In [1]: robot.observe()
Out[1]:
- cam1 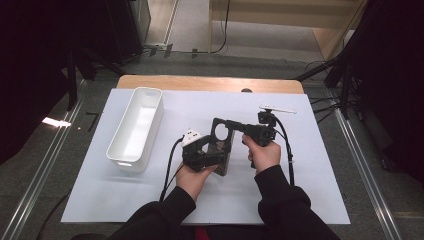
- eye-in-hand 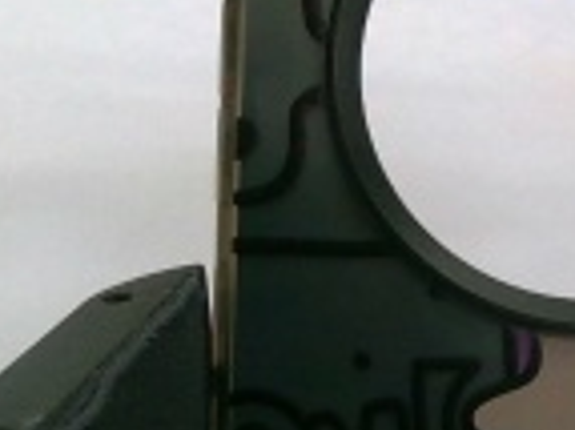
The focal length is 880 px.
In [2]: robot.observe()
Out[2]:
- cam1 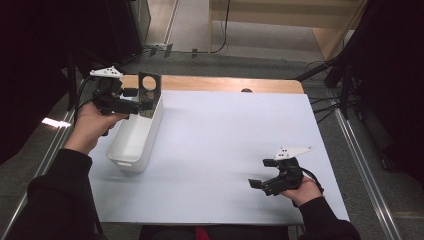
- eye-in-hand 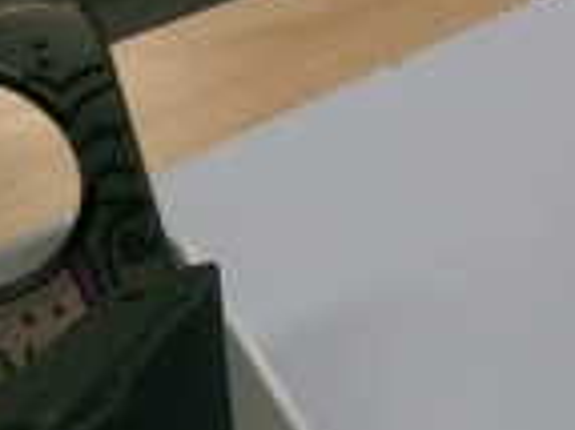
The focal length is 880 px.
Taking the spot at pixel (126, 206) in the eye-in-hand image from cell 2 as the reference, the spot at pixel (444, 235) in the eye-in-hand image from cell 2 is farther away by 13.9 centimeters.
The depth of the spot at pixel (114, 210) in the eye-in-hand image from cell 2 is 22.6 centimeters.
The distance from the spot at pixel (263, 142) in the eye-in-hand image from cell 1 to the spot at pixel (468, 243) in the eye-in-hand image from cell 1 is 17.7 centimeters.
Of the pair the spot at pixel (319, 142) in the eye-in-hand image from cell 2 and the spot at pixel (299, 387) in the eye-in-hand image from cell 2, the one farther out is the spot at pixel (319, 142) in the eye-in-hand image from cell 2.
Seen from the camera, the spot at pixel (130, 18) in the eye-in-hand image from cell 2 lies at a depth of 154.3 centimeters.
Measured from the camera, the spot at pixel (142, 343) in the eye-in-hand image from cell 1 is 8.0 centimeters away.
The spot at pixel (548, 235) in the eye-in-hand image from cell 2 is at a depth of 36.4 centimeters.
